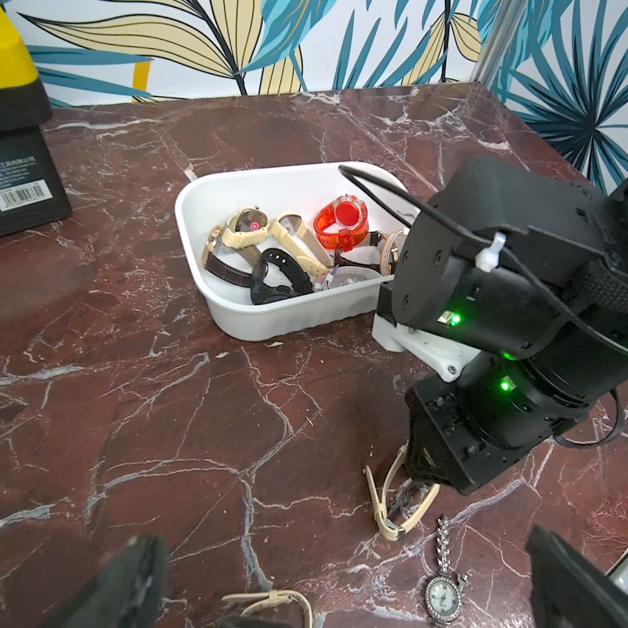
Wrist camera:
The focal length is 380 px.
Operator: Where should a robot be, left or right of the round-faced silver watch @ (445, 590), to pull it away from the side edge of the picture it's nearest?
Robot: Left.
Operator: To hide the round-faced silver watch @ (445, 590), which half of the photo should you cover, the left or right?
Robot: Right.
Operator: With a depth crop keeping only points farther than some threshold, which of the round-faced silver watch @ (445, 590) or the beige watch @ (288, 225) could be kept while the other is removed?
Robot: The beige watch.
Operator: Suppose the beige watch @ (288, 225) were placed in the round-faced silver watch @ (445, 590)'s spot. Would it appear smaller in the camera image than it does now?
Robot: No.
